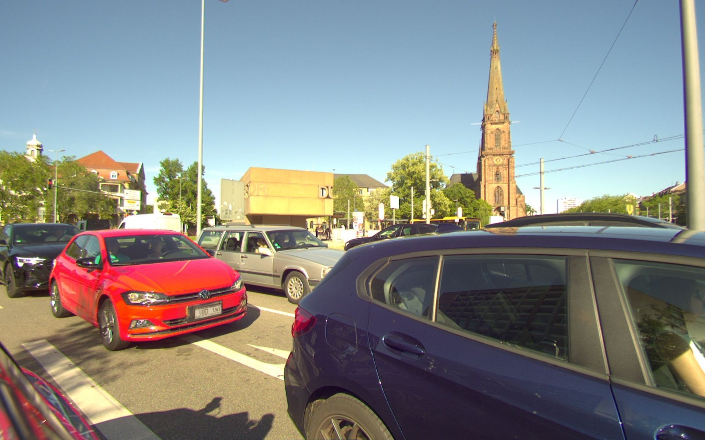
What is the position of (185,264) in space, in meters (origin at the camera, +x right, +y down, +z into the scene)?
(-2.21, 0.60, 5.00)

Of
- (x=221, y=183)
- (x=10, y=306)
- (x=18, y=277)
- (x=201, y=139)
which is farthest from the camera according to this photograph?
(x=201, y=139)

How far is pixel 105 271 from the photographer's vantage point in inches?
182

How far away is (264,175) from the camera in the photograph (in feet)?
125

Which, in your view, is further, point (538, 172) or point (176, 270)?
point (538, 172)

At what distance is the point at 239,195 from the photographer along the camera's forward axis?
15.2 m

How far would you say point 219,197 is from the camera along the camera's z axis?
1441 cm

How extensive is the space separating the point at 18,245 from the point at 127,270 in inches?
251

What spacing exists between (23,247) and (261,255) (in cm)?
640

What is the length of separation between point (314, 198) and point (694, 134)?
115 ft

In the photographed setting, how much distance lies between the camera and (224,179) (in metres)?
14.7

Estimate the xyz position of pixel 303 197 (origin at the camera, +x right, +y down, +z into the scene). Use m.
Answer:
(-4.72, -2.23, 39.60)

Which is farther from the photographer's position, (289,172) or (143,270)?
(289,172)

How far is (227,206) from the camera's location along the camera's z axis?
1472cm

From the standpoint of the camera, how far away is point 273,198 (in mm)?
38331

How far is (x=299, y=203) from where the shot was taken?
3941 centimetres

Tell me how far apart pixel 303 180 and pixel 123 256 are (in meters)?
34.2

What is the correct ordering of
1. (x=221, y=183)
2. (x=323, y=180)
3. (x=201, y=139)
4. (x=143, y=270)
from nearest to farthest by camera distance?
1. (x=143, y=270)
2. (x=221, y=183)
3. (x=201, y=139)
4. (x=323, y=180)

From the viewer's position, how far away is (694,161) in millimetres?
6506

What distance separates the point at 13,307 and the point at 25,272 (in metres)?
0.89

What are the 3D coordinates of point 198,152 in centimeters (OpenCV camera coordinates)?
(-658, -287, 1625)

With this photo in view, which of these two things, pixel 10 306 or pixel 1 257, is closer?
pixel 10 306

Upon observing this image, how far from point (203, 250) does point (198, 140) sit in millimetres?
11942
